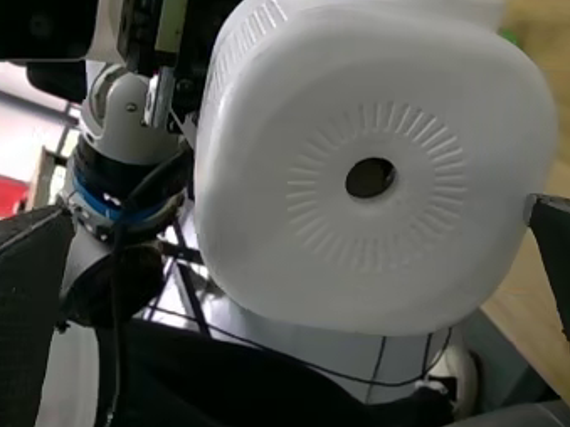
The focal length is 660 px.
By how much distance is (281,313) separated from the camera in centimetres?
11.7

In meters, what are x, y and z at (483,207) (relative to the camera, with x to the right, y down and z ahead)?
(0.032, -0.001, 0.108)

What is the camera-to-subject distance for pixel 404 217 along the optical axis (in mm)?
109

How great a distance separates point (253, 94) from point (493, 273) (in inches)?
2.08

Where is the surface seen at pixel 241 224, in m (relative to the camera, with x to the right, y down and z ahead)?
(-0.007, 0.002, 0.107)

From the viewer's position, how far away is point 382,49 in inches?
3.63

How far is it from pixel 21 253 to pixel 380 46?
5.6 cm

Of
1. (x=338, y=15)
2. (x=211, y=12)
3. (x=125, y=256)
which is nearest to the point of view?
(x=338, y=15)

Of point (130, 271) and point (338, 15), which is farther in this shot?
point (130, 271)

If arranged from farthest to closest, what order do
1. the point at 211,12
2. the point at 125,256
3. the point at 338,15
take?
the point at 125,256 → the point at 211,12 → the point at 338,15

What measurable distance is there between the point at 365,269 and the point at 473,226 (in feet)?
0.063

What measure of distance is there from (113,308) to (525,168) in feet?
1.116

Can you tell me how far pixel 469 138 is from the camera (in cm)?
10.1

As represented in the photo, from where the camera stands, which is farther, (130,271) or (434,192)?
(130,271)

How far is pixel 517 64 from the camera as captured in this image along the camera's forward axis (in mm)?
96

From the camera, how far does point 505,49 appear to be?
9.6cm

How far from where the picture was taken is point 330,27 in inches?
3.57

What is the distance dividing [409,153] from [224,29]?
0.137ft

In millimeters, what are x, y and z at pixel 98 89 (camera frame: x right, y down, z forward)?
(-94, -62, 323)

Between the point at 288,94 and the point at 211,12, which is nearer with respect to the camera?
the point at 288,94

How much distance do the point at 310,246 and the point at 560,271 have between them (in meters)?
0.038

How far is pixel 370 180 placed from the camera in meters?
0.107

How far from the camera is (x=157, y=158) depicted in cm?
35.4
